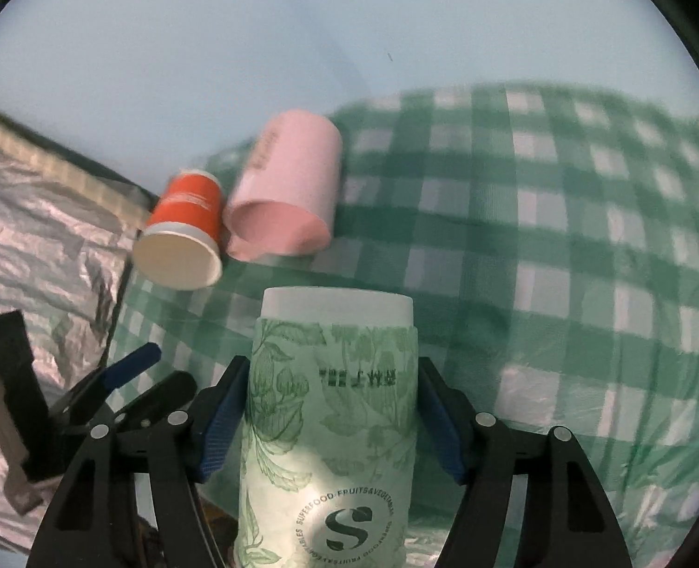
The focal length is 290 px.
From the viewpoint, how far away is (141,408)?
0.107 metres

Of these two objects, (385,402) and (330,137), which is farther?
(330,137)

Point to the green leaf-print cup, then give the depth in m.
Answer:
(330, 434), 0.078 m

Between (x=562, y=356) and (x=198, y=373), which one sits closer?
(x=562, y=356)

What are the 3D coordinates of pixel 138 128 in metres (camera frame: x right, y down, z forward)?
(-0.313, -0.239, 0.298)

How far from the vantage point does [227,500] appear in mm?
170

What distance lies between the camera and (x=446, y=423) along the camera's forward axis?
7.8cm

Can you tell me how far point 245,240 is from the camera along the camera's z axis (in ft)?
0.680

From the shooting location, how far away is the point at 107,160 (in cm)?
36.9

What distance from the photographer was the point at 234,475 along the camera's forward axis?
177mm

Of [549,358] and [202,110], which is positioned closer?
[549,358]

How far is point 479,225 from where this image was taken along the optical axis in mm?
169

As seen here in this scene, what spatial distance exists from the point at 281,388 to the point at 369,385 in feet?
0.090

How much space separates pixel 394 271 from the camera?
0.602 feet

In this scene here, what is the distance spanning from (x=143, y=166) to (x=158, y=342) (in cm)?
34.9

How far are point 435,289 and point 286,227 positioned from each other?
0.120m

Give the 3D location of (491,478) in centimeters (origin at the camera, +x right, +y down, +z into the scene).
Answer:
(3.6, 4.7, 5.2)

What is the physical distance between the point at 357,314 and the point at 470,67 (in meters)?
0.254
